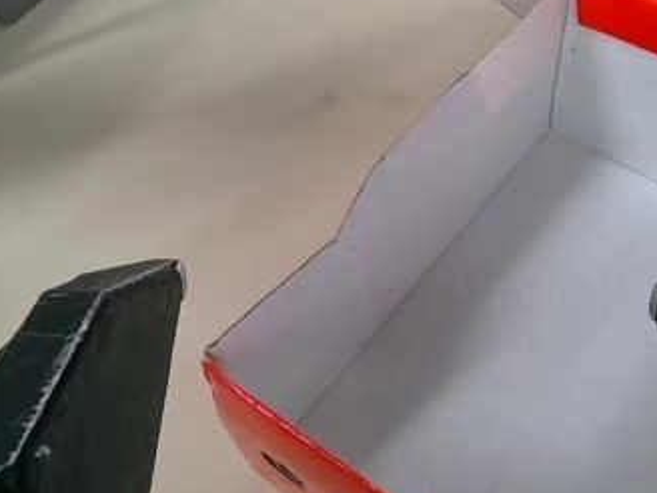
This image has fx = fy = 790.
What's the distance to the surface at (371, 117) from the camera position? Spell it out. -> thirty-five centimetres
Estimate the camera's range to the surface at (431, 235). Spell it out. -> twenty-eight centimetres
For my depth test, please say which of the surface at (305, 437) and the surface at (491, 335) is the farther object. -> the surface at (491, 335)
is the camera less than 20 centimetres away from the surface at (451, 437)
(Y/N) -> N
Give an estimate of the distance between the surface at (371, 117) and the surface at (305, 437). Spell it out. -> twenty centimetres
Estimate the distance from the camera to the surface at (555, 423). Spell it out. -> twenty-six centimetres
